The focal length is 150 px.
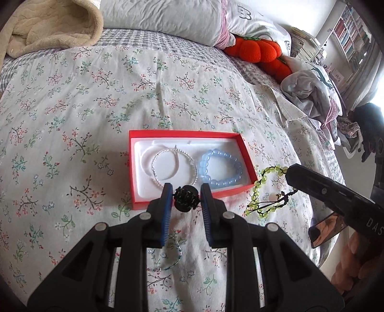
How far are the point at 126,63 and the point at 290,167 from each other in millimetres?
395

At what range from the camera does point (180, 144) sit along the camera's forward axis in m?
0.21

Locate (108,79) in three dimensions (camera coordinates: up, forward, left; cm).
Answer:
(17.8, 30.0, 19.0)

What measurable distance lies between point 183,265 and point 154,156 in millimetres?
158

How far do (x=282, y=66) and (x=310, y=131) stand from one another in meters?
0.47

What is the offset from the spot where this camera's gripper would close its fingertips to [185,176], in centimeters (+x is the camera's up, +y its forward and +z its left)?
(0.2, 6.5, 0.0)

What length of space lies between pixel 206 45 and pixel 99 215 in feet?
2.55

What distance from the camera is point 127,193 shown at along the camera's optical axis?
192 mm

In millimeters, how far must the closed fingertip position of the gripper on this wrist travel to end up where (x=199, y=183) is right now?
67

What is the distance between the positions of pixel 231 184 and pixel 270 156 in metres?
0.21

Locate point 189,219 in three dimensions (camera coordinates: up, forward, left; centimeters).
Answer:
(-9.7, 19.6, -0.6)

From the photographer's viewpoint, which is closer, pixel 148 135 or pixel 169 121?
pixel 148 135

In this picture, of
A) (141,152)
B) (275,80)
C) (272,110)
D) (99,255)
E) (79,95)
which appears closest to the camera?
(99,255)

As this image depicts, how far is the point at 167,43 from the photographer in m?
0.44

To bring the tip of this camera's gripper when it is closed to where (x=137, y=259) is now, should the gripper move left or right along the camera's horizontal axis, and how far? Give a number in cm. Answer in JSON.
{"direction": "left", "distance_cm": 2.0}

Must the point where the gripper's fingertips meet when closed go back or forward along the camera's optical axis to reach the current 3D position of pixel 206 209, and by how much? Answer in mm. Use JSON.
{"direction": "back", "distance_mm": 40}

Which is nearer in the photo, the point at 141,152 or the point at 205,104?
the point at 141,152

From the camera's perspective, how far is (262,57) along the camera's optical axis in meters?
0.59

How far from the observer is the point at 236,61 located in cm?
63.9

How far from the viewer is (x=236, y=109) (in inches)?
15.75

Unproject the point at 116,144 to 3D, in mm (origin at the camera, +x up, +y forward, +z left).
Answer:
(12, 217, 109)

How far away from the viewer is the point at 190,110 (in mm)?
308

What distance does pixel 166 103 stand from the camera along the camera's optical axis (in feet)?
0.98

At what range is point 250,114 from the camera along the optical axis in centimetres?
41.7

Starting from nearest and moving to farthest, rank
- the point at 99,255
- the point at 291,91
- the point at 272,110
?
the point at 99,255 → the point at 272,110 → the point at 291,91

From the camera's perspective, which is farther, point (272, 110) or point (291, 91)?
point (291, 91)

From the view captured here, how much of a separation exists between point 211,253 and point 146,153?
6.79 inches
